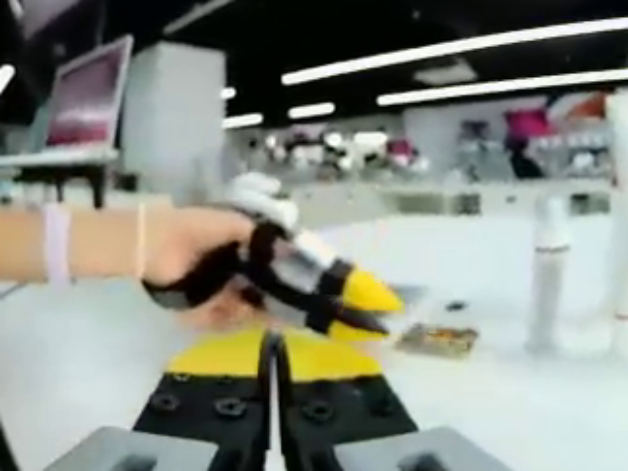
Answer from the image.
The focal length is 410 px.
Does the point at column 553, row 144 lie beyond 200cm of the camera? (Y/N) Y
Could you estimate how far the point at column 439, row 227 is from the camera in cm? 98.5
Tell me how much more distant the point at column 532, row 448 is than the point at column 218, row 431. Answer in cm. 10.9
